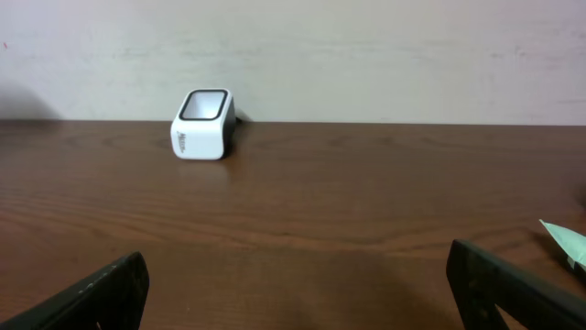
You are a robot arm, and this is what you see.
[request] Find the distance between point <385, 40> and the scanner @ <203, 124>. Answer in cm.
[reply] That's roughly 34.5 centimetres.
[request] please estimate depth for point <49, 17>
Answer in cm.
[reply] It's about 56.9 centimetres away.
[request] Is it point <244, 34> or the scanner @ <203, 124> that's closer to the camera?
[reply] Should be the scanner @ <203, 124>.
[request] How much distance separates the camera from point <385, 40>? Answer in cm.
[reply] The depth is 52.2 centimetres.
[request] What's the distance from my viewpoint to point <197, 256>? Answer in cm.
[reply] The depth is 31.9 centimetres.
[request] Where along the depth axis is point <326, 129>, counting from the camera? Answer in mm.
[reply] About 586 millimetres.
